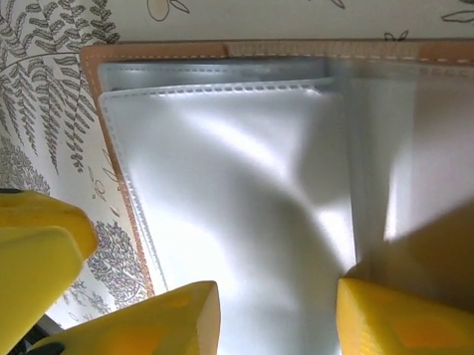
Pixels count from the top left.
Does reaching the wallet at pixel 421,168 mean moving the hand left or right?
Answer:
I'd say right.
